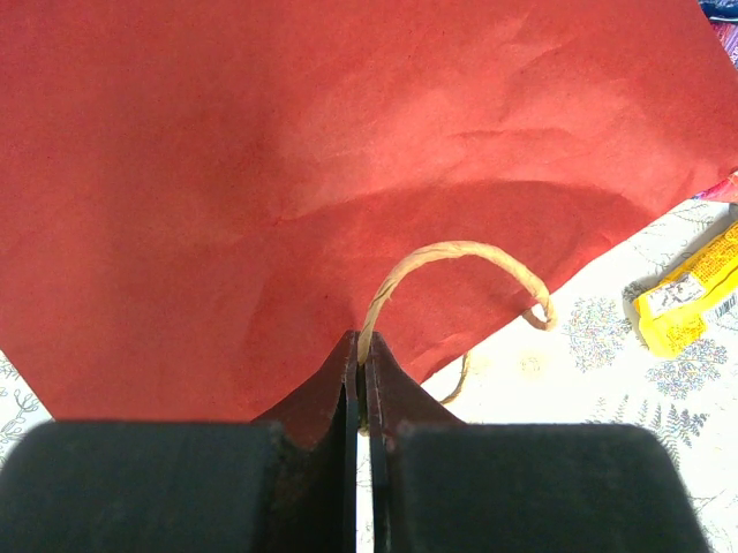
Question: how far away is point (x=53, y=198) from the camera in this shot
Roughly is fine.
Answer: 193 mm

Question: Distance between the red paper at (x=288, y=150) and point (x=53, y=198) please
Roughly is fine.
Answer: 104 mm

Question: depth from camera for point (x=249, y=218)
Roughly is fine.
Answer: 207 mm

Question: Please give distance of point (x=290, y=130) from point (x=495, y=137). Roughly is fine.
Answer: 91 mm

